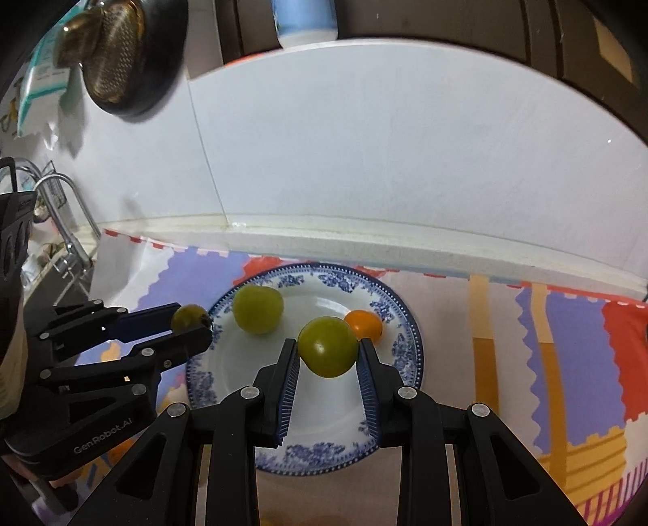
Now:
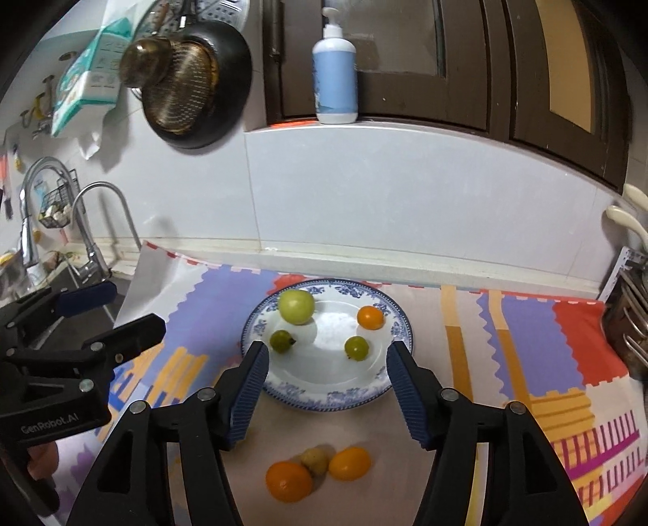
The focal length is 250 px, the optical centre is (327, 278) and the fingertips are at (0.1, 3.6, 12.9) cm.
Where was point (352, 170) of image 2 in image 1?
[332, 107]
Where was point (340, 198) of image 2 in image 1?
[319, 148]
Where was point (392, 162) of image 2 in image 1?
[392, 89]
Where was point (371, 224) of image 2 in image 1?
[368, 185]
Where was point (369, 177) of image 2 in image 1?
[358, 115]
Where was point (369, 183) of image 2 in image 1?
[360, 124]
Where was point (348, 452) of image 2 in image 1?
out of view
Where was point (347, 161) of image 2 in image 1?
[324, 94]
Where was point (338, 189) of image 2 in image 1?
[314, 136]
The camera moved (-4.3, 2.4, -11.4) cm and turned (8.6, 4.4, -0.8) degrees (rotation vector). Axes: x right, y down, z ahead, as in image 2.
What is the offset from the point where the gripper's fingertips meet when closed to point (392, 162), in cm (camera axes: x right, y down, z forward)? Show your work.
Same point in image 1: (392, 89)
Lens distortion: too large to triangulate
Estimated depth ~ 29.9 cm
Right of the camera ~ 8.6 cm
Down from the camera ~ -15.5 cm
Offset = (right, down, depth) - fingertips = (8.6, -15.5, 29.9) - (0.1, 3.6, 12.9) = (8.5, -19.1, 17.0) cm
Between the fingers? no
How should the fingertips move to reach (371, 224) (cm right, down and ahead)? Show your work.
Same point in image 1: (368, 185)
Lens distortion: small
Without the rotation = (368, 185) rotated by (-8.6, -4.4, 0.8) degrees = (348, 227)
Shift in x = 348 - 371 = -23 px
Pixels from centre = 348 - 327 = 21 px
Depth = (focal length * move right - pixels from centre * move ahead) / shift = (250 * (-4.3) - 21 * (-11.4)) / (-23) = (-1075 - (-239.4)) / (-23) = -835.6 / (-23) = 36.3 cm
Right of the camera ~ 6.5 cm
Down from the camera ~ -8.0 cm
Offset = (right, down, depth) - fingertips = (6.5, -8.0, 36.3) - (0.1, 3.6, 12.9) = (6.4, -11.6, 23.4) cm
Between the fingers? no
